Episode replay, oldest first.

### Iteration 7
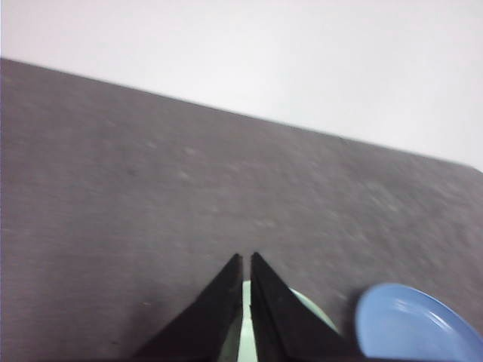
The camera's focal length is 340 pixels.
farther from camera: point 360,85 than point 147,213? Yes.
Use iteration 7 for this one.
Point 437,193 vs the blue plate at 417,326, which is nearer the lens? The blue plate at 417,326.

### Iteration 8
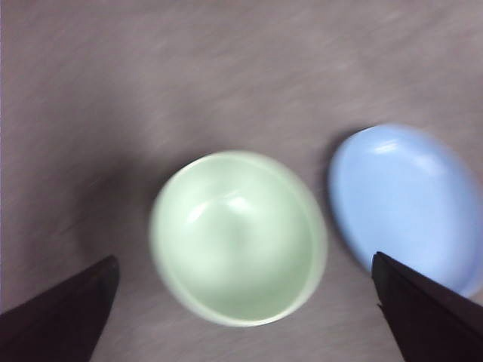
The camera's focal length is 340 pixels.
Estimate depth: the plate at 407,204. 40.0 centimeters.
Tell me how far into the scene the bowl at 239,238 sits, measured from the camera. 32.0 centimeters.

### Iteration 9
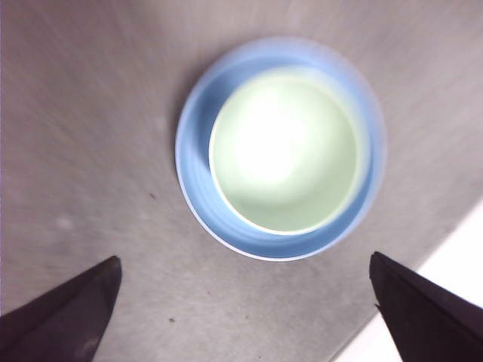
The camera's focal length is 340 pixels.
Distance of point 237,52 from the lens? 33.8 centimeters.
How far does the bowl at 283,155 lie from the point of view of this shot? 34.4 centimeters.

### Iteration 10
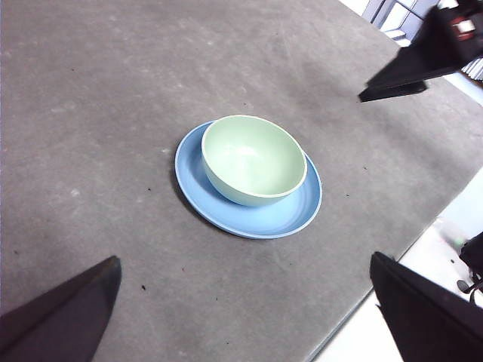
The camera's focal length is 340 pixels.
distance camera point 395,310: 10.4 centimeters.

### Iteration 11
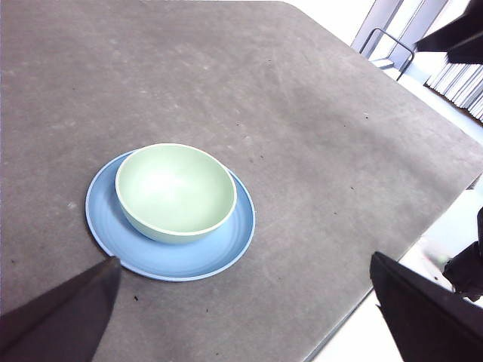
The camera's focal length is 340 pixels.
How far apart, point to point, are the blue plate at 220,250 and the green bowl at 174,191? 10.0 centimeters.
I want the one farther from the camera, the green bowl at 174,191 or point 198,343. The green bowl at 174,191.
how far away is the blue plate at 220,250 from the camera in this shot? 41.5 centimeters.
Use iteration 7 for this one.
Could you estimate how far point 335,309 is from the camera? 42.3 centimeters.

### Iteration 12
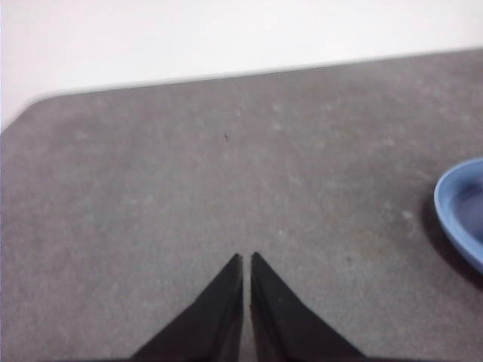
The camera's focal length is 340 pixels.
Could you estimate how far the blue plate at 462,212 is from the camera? 31.5 centimeters.
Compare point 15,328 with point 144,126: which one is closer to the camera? Point 15,328.
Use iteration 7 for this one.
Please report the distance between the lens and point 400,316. 44.5 centimeters.
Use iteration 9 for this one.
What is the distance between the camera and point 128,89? 32.2 centimeters.
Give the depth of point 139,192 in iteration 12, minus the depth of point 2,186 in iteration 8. 10.4 centimeters.
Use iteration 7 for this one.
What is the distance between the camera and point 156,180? 49.5 centimeters.
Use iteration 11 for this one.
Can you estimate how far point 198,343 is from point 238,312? 5.5 centimeters.
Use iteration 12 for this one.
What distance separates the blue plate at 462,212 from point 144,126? 43.0 centimeters.
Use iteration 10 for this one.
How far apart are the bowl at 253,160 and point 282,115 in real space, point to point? 14.6 centimeters.
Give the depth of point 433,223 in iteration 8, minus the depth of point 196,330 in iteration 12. 32.5 centimeters.
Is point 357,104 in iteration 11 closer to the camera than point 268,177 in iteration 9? No.
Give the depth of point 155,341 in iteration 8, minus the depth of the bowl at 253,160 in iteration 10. -21.8 centimeters.
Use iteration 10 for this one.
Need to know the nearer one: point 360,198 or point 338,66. Point 360,198.
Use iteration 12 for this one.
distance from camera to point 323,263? 27.8 centimeters.
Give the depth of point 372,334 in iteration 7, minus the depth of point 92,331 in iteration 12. 16.3 centimeters.
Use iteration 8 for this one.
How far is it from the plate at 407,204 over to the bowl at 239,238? 21.1 centimeters.
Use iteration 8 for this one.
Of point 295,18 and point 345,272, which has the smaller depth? Point 345,272.
